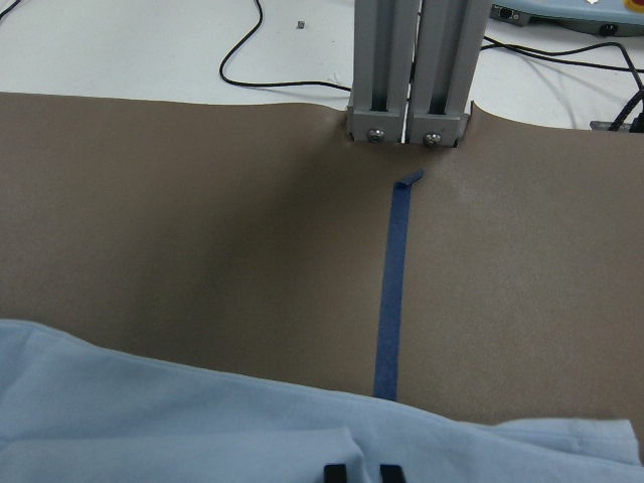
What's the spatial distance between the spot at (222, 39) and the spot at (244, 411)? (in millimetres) approximately 479 mm
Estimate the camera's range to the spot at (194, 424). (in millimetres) approximately 197 mm
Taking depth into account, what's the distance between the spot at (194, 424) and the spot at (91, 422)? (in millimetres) approximately 45 mm
